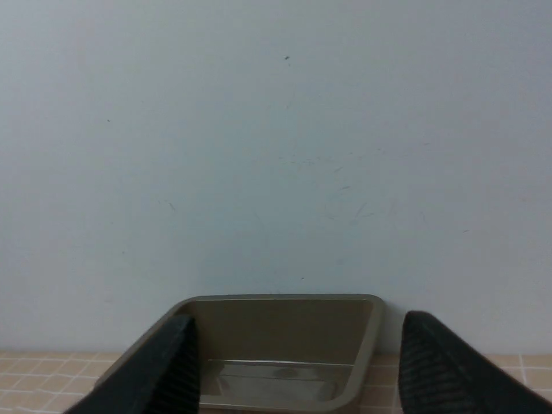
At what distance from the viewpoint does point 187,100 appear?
2.192 ft

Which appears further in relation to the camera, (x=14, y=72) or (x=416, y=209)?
(x=14, y=72)

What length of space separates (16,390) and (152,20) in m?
0.595

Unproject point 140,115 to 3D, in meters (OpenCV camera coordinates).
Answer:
(-0.180, -0.122, 0.697)

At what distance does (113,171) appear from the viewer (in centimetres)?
74.1

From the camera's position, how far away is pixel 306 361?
70.8 cm

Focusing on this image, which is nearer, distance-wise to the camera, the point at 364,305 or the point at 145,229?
the point at 364,305

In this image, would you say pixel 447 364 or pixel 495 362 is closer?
pixel 447 364

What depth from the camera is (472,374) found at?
8.6 cm

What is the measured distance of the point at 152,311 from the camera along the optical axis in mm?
809

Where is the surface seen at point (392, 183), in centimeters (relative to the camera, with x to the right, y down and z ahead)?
(14.0, -2.9, 62.5)

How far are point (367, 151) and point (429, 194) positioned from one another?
89 millimetres

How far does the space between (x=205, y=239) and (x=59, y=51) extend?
0.315 meters

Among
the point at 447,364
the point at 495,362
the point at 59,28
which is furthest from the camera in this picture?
the point at 59,28

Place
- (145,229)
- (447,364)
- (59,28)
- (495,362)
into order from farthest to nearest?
(145,229)
(59,28)
(495,362)
(447,364)

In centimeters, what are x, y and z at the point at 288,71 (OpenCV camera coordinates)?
(1.5, -15.9, 61.5)

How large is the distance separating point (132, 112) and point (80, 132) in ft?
0.304

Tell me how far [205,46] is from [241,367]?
43.2cm

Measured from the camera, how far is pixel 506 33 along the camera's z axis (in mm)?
534

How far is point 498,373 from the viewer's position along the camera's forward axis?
0.287 ft

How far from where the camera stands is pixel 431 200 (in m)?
0.618

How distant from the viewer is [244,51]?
0.622 m

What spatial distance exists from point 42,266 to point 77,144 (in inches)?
9.11
